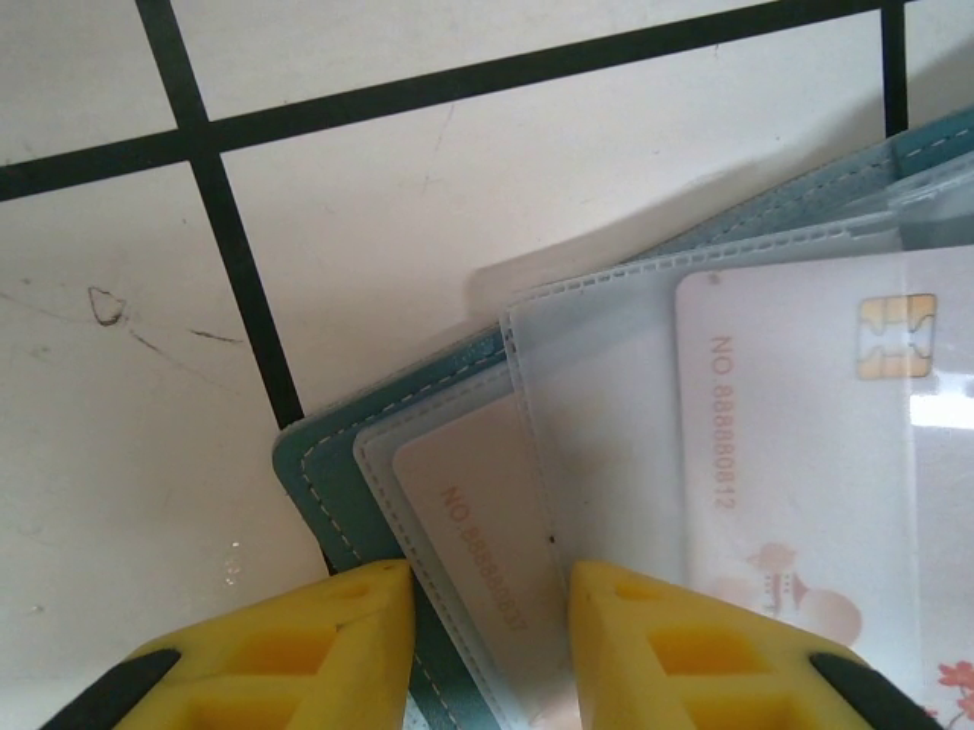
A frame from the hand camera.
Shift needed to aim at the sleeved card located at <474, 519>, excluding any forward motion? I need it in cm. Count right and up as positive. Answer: (-0.3, +1.4)
